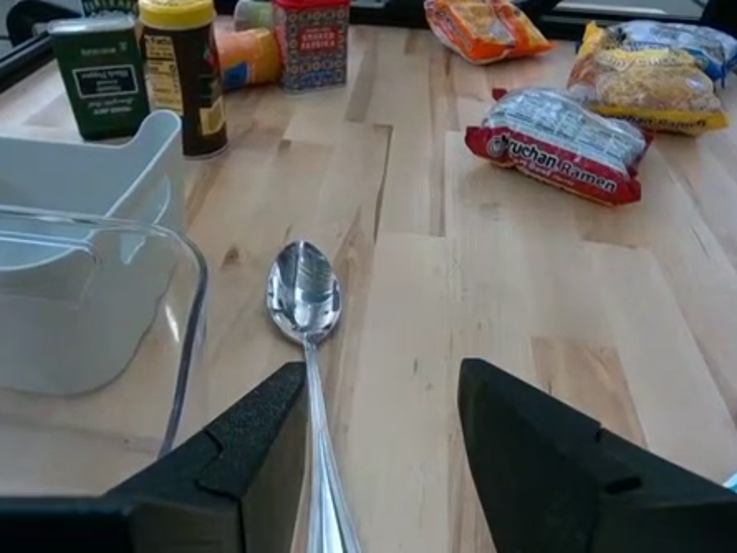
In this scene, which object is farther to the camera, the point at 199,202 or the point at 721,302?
the point at 199,202

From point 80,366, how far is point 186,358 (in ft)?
0.153

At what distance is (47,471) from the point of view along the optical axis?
0.678 ft

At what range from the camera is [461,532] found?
20.2 cm

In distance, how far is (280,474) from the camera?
0.076m

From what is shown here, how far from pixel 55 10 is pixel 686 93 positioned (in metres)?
0.621

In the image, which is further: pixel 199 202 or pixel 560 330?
pixel 199 202

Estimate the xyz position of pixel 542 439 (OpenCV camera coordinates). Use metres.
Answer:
(0.023, 0.022, 0.073)

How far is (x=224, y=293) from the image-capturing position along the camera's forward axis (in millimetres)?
293

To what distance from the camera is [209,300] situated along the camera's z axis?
0.288 meters

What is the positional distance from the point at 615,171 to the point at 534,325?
0.146m

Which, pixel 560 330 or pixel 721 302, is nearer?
pixel 560 330

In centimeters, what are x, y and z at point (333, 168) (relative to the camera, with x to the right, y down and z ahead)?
(-2.7, -8.1, 40.2)

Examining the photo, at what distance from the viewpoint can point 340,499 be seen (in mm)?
207

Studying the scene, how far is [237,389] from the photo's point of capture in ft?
0.801

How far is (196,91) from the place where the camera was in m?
0.377

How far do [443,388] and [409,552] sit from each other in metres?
0.079
